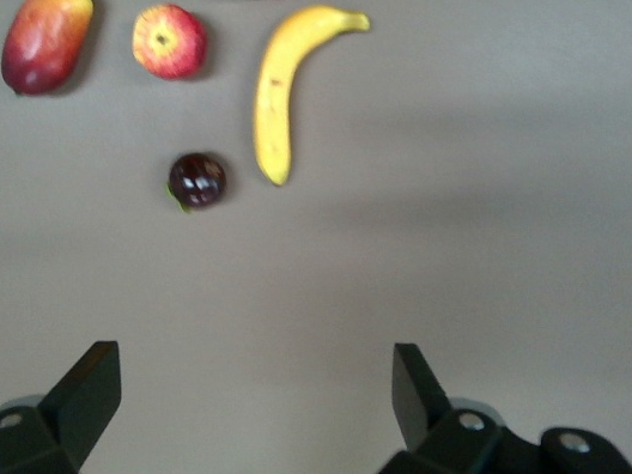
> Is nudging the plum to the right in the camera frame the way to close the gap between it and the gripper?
yes
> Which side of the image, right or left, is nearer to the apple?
left
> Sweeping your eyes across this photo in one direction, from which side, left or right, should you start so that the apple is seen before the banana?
left
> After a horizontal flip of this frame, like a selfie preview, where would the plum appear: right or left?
right
